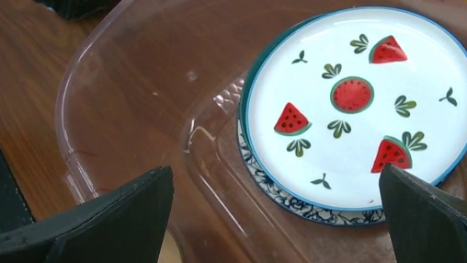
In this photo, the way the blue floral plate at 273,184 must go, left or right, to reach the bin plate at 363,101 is right.
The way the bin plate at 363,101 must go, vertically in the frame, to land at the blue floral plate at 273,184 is down.
